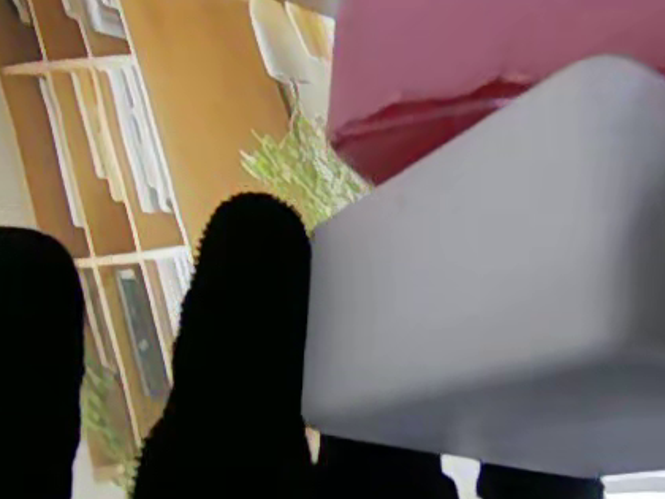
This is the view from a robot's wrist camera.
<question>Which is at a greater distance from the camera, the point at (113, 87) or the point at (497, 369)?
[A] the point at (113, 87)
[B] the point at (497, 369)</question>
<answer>[A] the point at (113, 87)</answer>
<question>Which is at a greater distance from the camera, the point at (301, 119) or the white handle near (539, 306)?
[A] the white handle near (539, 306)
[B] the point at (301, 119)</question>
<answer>[B] the point at (301, 119)</answer>
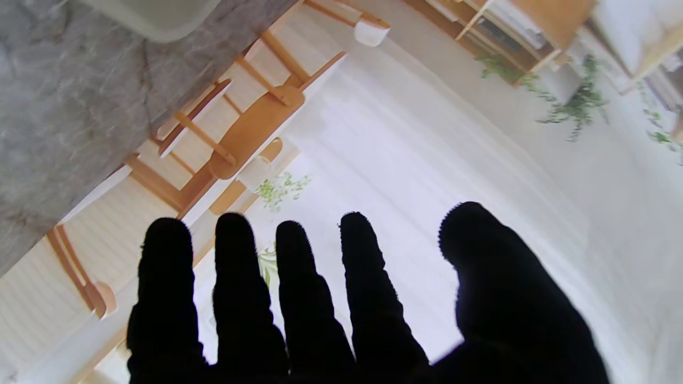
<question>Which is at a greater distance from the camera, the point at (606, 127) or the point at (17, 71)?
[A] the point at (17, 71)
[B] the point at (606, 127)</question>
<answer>[B] the point at (606, 127)</answer>
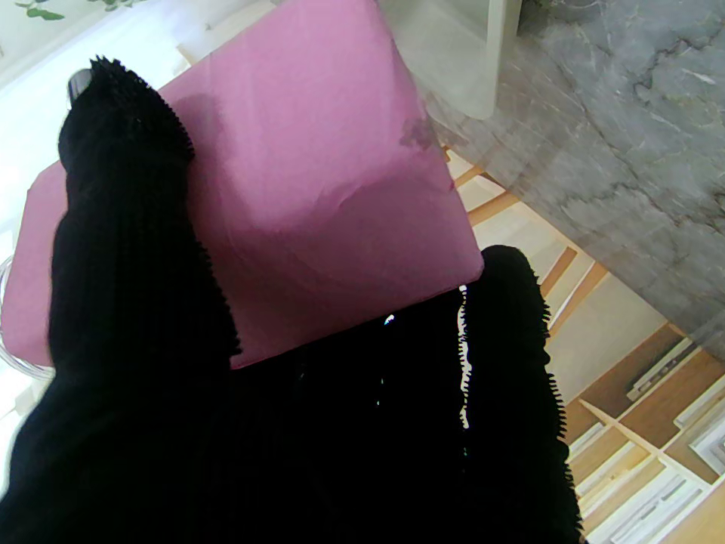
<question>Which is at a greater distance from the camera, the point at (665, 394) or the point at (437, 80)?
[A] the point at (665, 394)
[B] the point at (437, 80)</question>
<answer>[A] the point at (665, 394)</answer>
